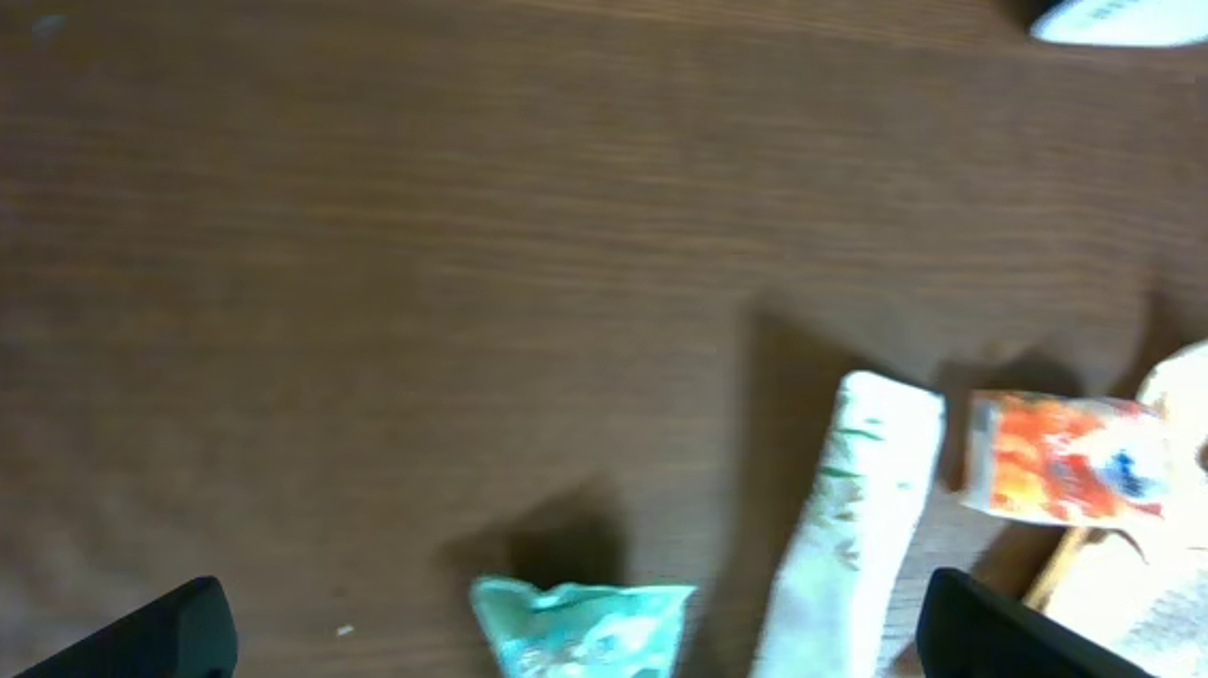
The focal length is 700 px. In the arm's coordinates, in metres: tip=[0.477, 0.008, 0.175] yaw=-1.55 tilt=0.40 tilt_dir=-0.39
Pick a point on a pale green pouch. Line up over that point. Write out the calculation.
Pale green pouch: at (582, 636)
Spot straight below the gripper: (502, 409)
Gap right in the image ≈ 0.027 m
Gap up in the image ≈ -0.079 m
Image right, in the arm's axes = (cos(yaw), sin(yaw)) = (cos(-1.55), sin(-1.55)) = (0.021, -1.000)
Image up, in the arm's axes = (-sin(yaw), cos(yaw)) = (1.000, 0.021)
Move = gap right * image right + gap up * image up = 0.027 * (0.021, -1.000) + (-0.079) * (1.000, 0.021) = (-0.078, -0.029) m
New position = tip + move = (0.477, 0.008) + (-0.078, -0.029) = (0.399, -0.021) m
Distance to move = sqrt((-0.078)^2 + (-0.029)^2) = 0.083 m
Lined up before the move (within 0.02 m)? 0.083 >= 0.02, so no
